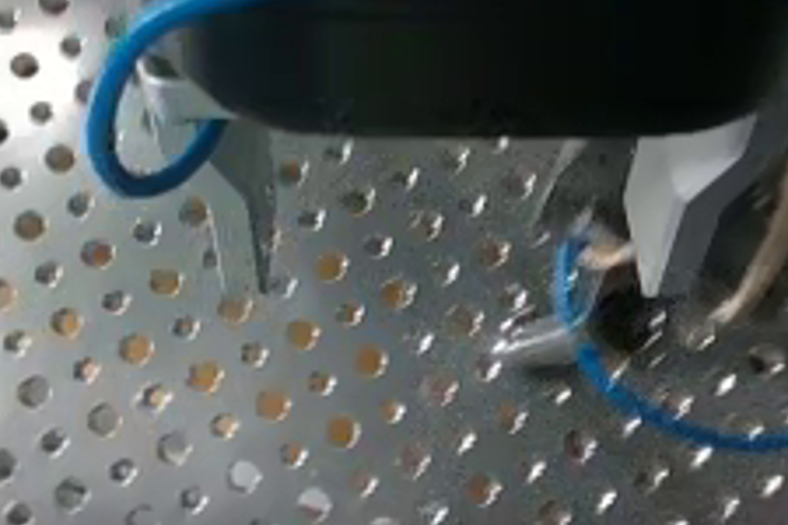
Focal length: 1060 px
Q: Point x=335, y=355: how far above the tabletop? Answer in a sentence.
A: Its height is 0 mm.
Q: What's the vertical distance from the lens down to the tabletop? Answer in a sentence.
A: It's 293 mm up.
